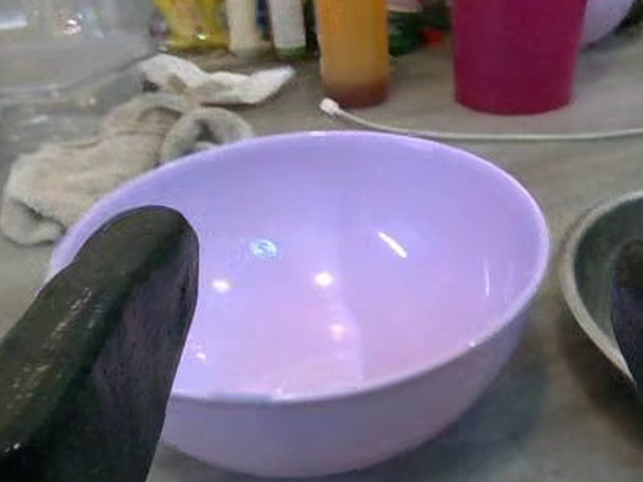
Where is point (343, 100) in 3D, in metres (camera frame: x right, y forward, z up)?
(0.017, 0.461, 0.103)

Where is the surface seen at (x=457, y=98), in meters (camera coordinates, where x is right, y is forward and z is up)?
(0.101, 0.459, 0.104)

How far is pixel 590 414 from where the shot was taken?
0.200 m

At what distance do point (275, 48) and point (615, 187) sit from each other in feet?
1.135

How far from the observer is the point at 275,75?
19.87 inches

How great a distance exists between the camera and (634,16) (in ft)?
1.962

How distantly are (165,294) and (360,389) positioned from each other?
59mm

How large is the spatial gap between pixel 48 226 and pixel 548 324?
0.793 feet

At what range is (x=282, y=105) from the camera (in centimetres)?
48.0

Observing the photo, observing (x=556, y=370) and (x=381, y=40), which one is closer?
(x=556, y=370)

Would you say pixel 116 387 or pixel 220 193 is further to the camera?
pixel 220 193

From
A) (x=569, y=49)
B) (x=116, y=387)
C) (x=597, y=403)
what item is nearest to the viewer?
(x=116, y=387)

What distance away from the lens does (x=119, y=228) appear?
90mm

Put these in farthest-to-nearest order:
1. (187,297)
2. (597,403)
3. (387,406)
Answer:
(597,403)
(387,406)
(187,297)

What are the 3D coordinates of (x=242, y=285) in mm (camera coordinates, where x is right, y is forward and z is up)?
(-30, 249, -17)

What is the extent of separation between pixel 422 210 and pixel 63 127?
25.4 cm

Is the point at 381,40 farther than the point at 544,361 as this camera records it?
Yes

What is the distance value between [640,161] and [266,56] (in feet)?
1.161

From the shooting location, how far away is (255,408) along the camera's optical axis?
0.134 metres

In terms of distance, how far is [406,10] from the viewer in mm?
560

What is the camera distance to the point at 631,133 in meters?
0.385

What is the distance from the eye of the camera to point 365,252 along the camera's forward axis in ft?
0.827

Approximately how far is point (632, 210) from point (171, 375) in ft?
0.701
